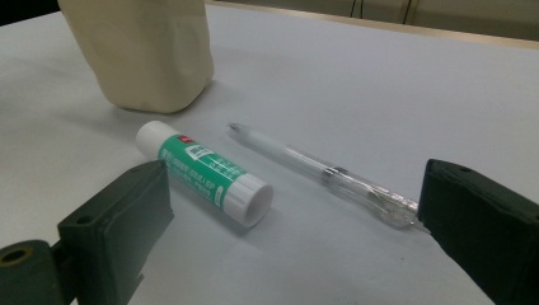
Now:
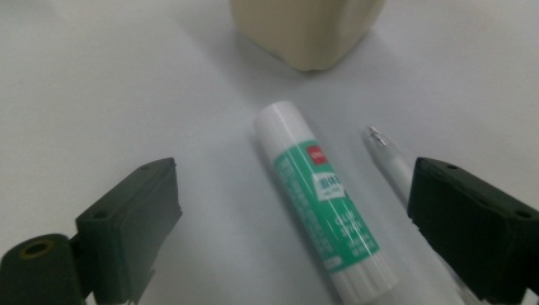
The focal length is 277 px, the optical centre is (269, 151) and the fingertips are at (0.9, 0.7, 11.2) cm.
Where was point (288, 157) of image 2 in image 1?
[165, 148]
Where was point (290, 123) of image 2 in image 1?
[161, 131]
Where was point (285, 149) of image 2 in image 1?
[161, 145]
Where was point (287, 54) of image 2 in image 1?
[153, 101]
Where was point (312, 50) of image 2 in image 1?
[167, 91]
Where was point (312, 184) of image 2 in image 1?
[186, 154]
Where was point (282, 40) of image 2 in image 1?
[144, 91]
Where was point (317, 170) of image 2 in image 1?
[187, 146]
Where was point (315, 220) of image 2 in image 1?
[196, 174]
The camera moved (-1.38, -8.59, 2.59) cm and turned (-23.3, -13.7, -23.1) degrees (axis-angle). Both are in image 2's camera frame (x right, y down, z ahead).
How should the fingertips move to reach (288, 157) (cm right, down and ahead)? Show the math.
Match in image 1: (165, 148)
Lens distortion: small
With the camera's turn undone = (165, 148) rotated by (23.3, 13.7, 23.1) degrees = (261, 3)
Disparity in y = 3 - 157 = -154 px
Pixels from centre = 3 - 151 = -148 px
Depth = (focal length * move down - pixels from centre * move ahead) / disparity = (277 * (-8.59) - (-148) * 2.59) / (-154) = (-2379.43 - (-383.32)) / (-154) = -1996.11 / (-154) = 13.0 cm
Right of the camera = (x - centre x) * depth / focal length = (288 - 269) * 13.0 / 277 = 0.9 cm
Down from the camera = (y - centre y) * depth / focal length = (157 - 151) * 13.0 / 277 = 0.3 cm
From the fingertips = (right, down, depth) - fingertips = (0.9, 0.3, 13.0) - (0.9, 0.7, 11.2) = (0.0, -0.4, 1.8) cm
Would closing now pinch that exact spot? no
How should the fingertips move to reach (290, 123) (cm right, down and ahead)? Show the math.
Match in image 1: (161, 131)
Lens distortion: small
With the camera's turn undone = (161, 131) rotated by (23.3, 13.7, 23.1) degrees = (263, -18)
Disparity in y = -18 - 123 = -141 px
Pixels from centre = -18 - 151 = -169 px
Depth = (focal length * move down - pixels from centre * move ahead) / disparity = (277 * (-8.59) - (-169) * 2.59) / (-141) = (-2379.43 - (-437.71)) / (-141) = -1941.72 / (-141) = 13.8 cm
Right of the camera = (x - centre x) * depth / focal length = (290 - 269) * 13.8 / 277 = 1.0 cm
Down from the camera = (y - centre y) * depth / focal length = (123 - 151) * 13.8 / 277 = -1.4 cm
From the fingertips = (right, down, depth) - fingertips = (1.0, -1.4, 13.8) - (0.9, 0.7, 11.2) = (0.1, -2.1, 2.6) cm
Would closing now pinch that exact spot? no
